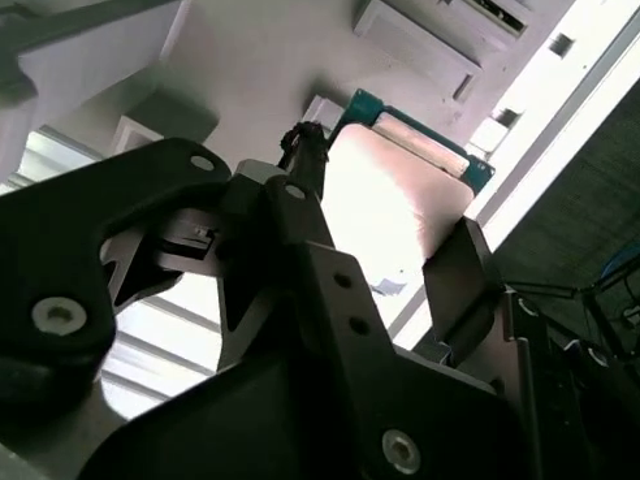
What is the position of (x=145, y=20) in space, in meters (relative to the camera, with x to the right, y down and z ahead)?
(-0.065, -0.081, 0.192)

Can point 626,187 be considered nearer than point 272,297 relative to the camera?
No

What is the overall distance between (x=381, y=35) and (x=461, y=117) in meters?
0.057

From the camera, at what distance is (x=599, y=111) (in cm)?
23.8

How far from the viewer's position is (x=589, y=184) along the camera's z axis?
113.5 centimetres

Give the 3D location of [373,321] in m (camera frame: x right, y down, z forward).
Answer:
(0.009, 0.014, 0.085)

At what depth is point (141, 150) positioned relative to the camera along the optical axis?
105mm

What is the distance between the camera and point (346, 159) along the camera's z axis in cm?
14.1

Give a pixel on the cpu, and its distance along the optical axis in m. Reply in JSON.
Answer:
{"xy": [390, 207], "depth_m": 0.150}

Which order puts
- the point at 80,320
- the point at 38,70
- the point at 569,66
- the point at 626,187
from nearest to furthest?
the point at 80,320
the point at 38,70
the point at 569,66
the point at 626,187

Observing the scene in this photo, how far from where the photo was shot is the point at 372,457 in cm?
6.2

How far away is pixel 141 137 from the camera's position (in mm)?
230

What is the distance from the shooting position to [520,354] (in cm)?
9.7

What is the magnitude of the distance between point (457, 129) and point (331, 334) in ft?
0.626

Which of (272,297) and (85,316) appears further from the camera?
(272,297)

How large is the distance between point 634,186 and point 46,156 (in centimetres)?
121.5

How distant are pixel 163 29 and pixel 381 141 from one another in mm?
132

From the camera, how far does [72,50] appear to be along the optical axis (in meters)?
0.148
